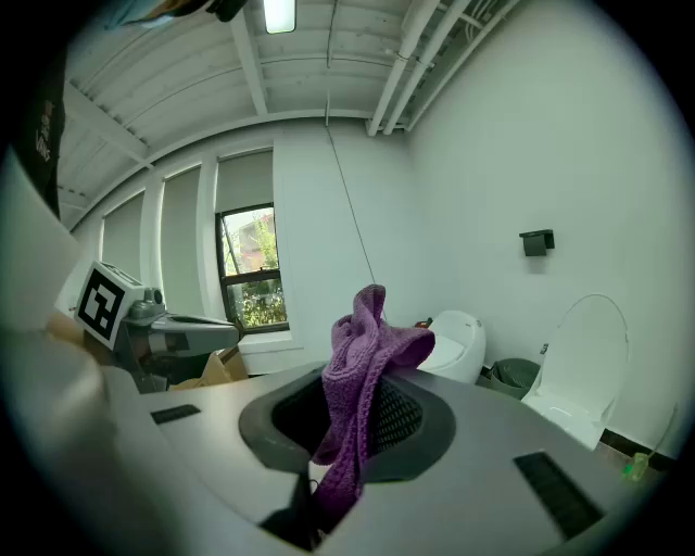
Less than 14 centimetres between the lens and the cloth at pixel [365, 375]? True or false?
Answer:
true
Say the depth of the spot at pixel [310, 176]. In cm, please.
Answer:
145.0 centimetres
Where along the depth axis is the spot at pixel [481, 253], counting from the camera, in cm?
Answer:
104.5 centimetres
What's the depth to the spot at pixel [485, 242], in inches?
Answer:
39.0 inches
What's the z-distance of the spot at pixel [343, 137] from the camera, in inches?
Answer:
58.6 inches
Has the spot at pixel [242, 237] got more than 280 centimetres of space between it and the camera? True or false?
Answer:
false
